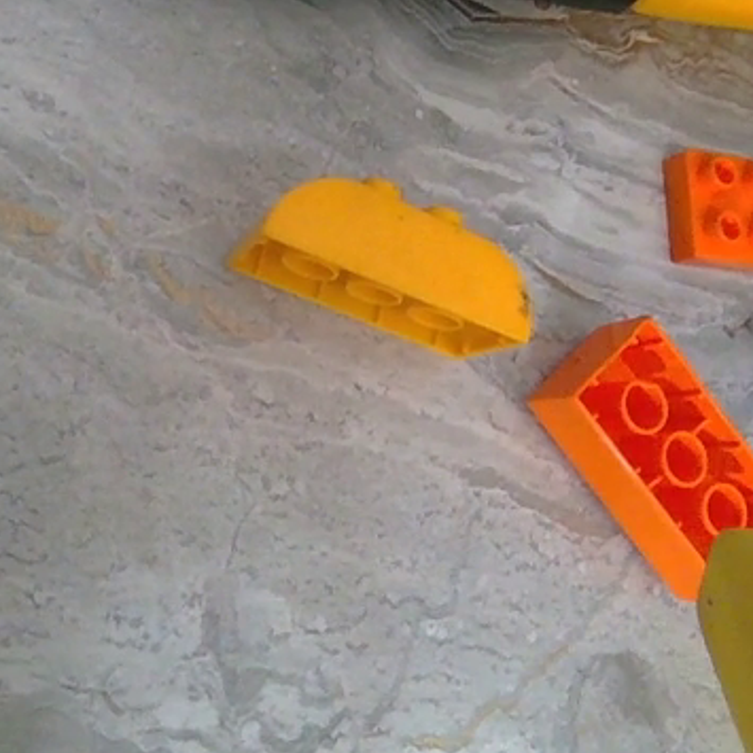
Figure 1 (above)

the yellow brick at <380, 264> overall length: 62 millimetres.
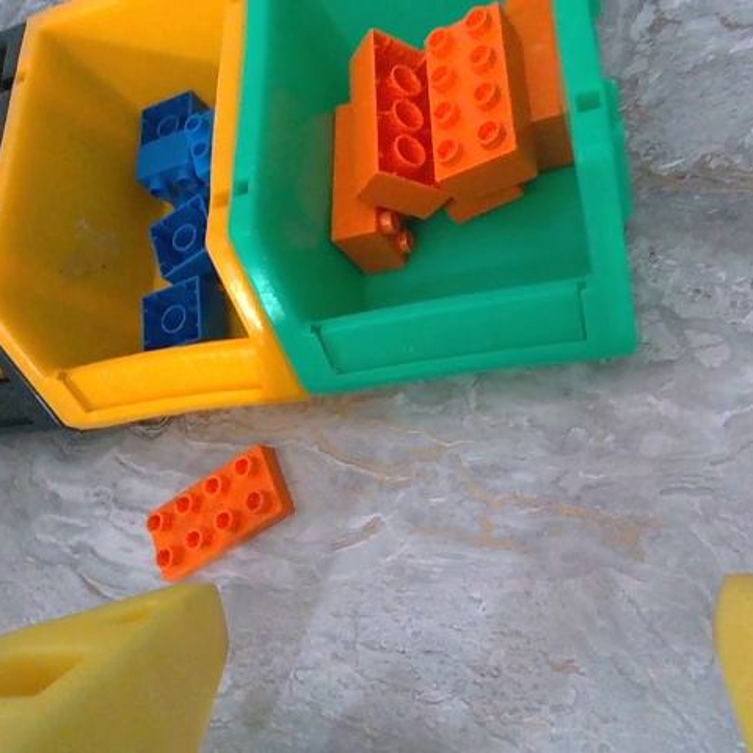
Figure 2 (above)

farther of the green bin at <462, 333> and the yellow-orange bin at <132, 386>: The yellow-orange bin.
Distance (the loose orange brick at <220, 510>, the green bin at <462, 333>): 131 millimetres.
